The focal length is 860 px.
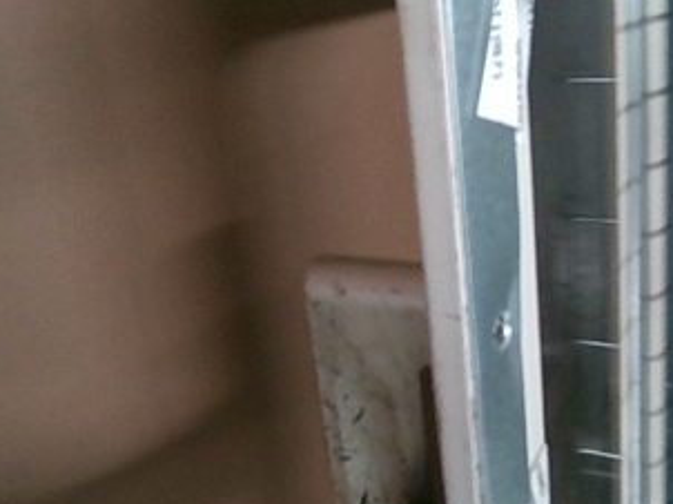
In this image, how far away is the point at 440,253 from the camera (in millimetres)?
137

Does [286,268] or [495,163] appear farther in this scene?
[286,268]

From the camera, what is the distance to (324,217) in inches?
9.15

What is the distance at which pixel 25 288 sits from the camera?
18.3 cm

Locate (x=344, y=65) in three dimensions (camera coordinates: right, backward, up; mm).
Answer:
(3, -229, 49)

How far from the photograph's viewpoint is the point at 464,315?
13.8 cm

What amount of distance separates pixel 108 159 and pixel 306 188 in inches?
2.15

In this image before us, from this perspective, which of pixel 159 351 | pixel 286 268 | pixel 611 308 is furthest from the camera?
pixel 611 308

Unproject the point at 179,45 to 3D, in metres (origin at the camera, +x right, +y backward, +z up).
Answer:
(-0.034, -0.196, 0.045)

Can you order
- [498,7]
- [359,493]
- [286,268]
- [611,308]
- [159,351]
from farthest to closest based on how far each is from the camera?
[611,308], [286,268], [159,351], [359,493], [498,7]

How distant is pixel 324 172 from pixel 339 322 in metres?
0.067

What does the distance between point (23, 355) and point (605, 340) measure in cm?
18.0

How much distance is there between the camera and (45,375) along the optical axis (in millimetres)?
188

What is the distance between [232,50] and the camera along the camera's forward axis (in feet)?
0.673

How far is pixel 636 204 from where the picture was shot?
0.879 feet

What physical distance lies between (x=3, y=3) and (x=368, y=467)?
0.373ft

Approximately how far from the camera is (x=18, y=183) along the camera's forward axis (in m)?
0.178

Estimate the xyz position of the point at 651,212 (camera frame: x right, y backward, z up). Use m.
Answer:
(0.104, -0.273, 0.013)

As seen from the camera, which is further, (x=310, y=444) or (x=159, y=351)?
(x=310, y=444)

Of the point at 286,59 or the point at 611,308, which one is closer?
the point at 286,59

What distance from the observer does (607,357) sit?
28.3 centimetres

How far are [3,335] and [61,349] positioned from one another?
0.012m

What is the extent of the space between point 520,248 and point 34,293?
0.098 metres
